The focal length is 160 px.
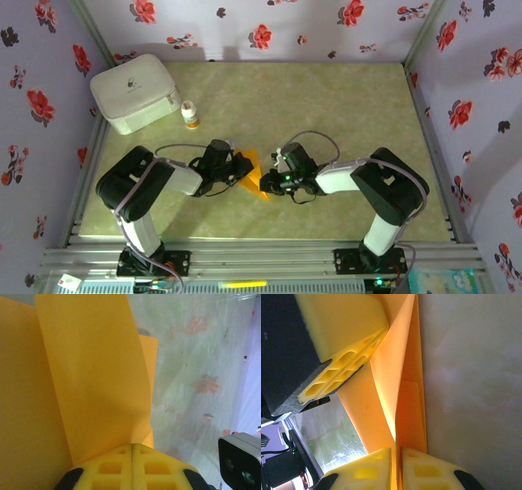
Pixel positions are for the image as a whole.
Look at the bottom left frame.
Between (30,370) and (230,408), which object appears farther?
(230,408)

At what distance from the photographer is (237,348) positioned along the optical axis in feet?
1.32

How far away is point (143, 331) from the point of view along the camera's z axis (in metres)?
0.10

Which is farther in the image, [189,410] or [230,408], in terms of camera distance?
[230,408]

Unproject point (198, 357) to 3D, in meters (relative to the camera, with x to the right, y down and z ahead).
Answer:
(0.077, -0.039, 0.180)

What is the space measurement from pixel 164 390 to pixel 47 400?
9.0 cm

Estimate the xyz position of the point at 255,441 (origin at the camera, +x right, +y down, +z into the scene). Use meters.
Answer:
(0.094, 0.038, 0.120)

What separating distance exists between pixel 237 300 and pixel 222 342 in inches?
4.91

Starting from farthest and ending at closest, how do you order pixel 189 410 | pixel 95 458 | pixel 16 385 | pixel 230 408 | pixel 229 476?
pixel 230 408
pixel 189 410
pixel 229 476
pixel 95 458
pixel 16 385

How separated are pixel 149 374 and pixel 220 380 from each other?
248 mm

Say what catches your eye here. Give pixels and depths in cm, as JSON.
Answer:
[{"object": "paper", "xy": [94, 376], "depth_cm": 6.6}]

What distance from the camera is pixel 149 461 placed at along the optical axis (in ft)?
0.23

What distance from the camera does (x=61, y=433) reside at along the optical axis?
6.4 centimetres

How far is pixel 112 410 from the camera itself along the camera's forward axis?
0.254 ft

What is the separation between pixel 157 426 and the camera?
127 mm

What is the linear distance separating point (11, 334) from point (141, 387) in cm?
6.1

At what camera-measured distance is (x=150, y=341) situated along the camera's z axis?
0.10m

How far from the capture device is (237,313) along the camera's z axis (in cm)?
33.2
